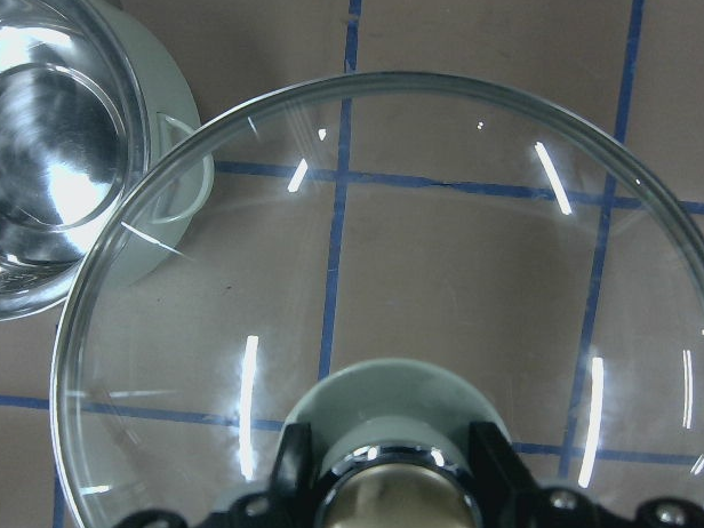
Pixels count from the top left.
Looking through the camera, the spot at (196, 84) is about 18 inches away.
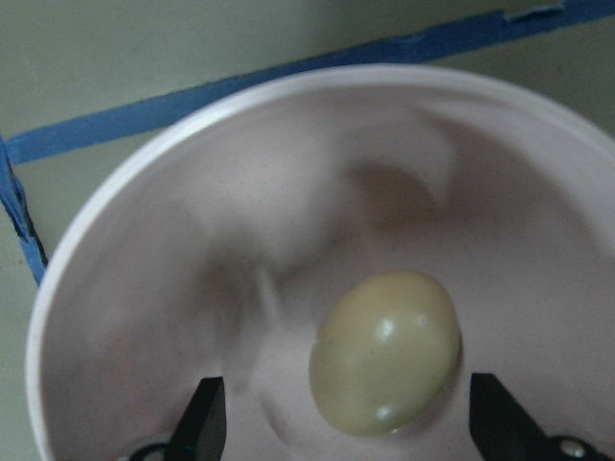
Looking through the camera, the spot at (193, 41) is about 6 inches away.
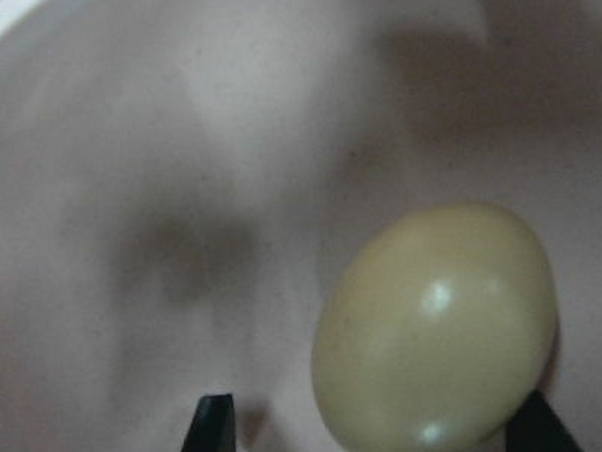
Looking through the camera, the spot at (560, 9) is about 4 inches away.
